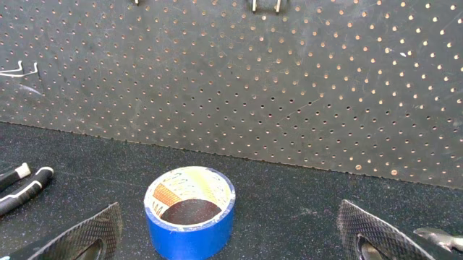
**With x increasing rightward in the image, would sorting the list [the metal hook near (36, 69), the tape roll near (193, 241)] by descending x leave it unchanged?**
No.

**Switching sharp focus from the metal hook near (36, 69) to the tape roll near (193, 241), should the focus distance move nearer or farther?**
Nearer.

**To slide the metal hook near (36, 69) away from the centre of the photo, which side of it should you push on, left or right?**
Right.

**Treating the image as a 2D array with row 0 at the bottom, is the tape roll near (193, 241) in a lower-numbered row than the metal hook near (36, 69)?**
Yes.

**Would the tape roll near (193, 241) need a longer hook than the metal hook near (36, 69) to pull it in to the camera?**
No.

